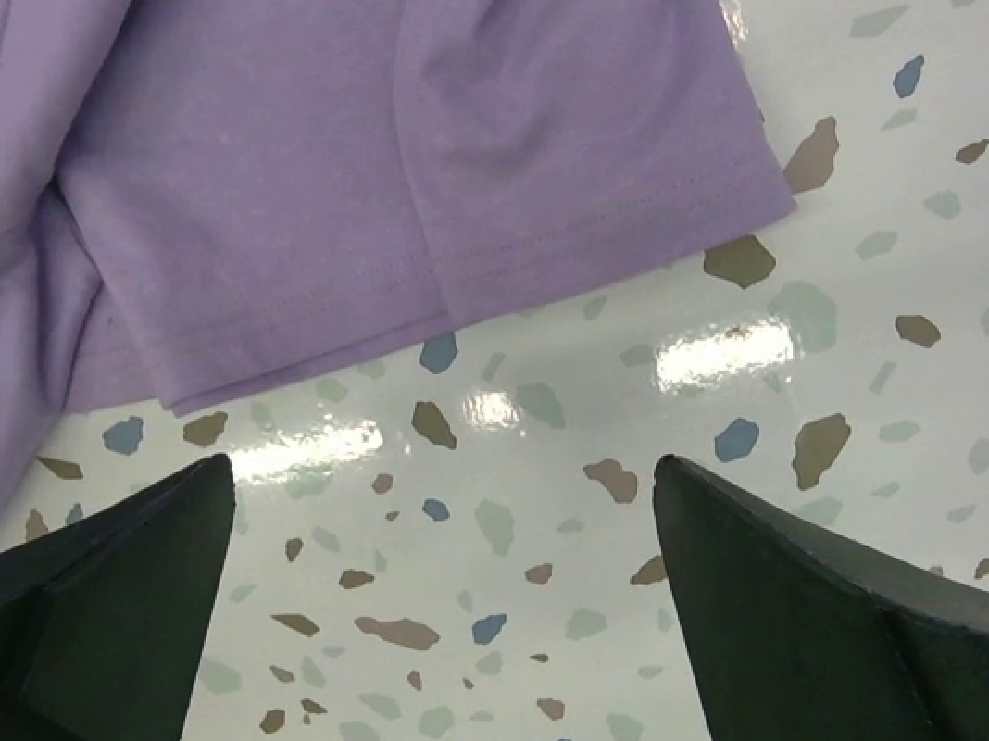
Operator: Is the gripper going to be short of the lavender cloth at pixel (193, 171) even after moving 200 mm in the direction it points? Write 1 for yes and 0 for no.
Robot: 0
Operator: is the gripper right of the lavender cloth
Write 1 for yes and 0 for no.
Robot: 1
